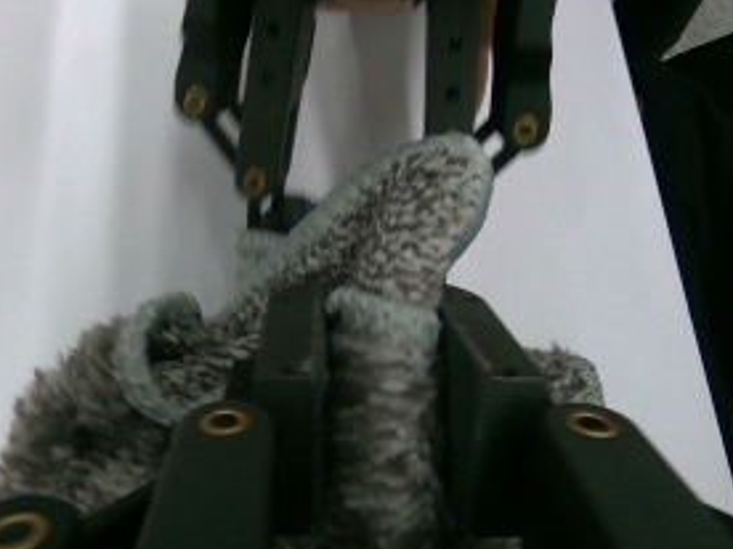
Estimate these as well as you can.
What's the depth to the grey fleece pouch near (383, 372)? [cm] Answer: Looks like 8.9 centimetres.
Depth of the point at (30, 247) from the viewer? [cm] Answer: Its depth is about 18.4 centimetres.
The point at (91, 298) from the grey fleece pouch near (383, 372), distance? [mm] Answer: My estimate is 131 millimetres.
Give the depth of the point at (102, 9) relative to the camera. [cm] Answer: It's about 21.4 centimetres away.
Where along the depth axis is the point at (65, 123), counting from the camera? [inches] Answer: 7.8 inches from the camera.
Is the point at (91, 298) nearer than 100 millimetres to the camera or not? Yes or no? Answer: no
